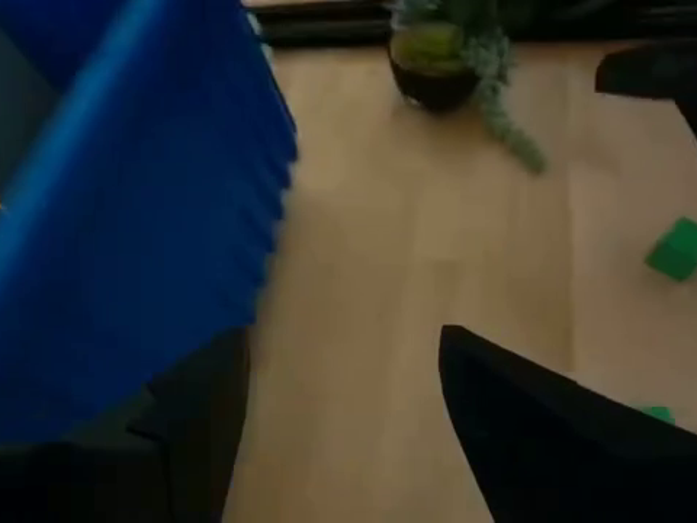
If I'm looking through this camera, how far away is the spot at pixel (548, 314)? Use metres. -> Around 0.375 metres.
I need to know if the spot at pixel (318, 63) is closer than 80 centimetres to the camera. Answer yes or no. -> yes
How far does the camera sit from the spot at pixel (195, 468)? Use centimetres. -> The spot at pixel (195, 468) sits about 6.7 centimetres away.
